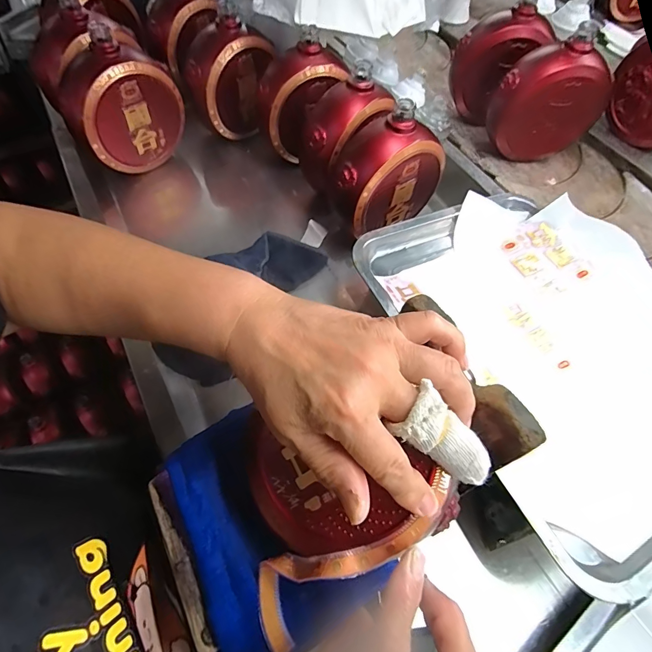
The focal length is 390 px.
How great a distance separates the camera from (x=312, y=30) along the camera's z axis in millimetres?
455

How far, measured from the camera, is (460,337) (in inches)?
8.68

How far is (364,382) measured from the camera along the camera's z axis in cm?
18.5

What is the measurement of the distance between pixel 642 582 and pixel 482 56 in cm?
59.6

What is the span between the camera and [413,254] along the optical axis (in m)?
0.416

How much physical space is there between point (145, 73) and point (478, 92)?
1.458 feet

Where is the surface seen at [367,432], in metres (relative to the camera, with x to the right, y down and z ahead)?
(0.020, 0.051, 0.184)

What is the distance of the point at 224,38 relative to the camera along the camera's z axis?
18.87 inches

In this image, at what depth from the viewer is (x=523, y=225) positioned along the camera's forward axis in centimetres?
45.2

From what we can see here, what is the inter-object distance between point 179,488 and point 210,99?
1.564 ft

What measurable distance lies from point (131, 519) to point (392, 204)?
0.390m

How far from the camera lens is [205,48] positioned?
19.28 inches

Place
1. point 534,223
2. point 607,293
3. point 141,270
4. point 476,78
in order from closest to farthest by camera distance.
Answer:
point 141,270
point 607,293
point 534,223
point 476,78

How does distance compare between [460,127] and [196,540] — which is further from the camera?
[460,127]

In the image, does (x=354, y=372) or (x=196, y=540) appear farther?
(x=196, y=540)

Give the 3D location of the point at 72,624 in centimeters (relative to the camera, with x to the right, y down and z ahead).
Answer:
(-12.9, 15.2, 19.6)

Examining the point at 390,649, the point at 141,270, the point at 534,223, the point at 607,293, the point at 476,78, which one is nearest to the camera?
the point at 390,649

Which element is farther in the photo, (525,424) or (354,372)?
(525,424)

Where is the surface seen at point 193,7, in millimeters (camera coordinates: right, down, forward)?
(-183, -439, 531)

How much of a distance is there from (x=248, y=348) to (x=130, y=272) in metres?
0.089

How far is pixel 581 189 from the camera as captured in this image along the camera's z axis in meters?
0.531

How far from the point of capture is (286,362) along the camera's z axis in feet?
0.647

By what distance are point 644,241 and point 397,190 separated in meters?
0.337
